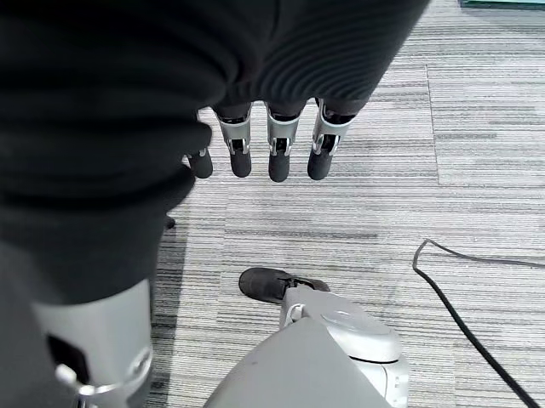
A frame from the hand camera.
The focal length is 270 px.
Operator: Tell me how far into the scene point (350, 56) sits, measured from the camera.
Robot: 2.9 inches
Operator: please estimate depth for point (498, 161)
Robot: 21.8 inches
Operator: In this picture, how far from the camera is point (118, 210)?
Robot: 2.4 inches
Operator: Which has more distance from the camera: point (126, 241) or point (289, 326)?
Robot: point (289, 326)
Operator: Find how much deeper point (445, 166) is than point (219, 68) in this image.
Robot: 19.6 inches
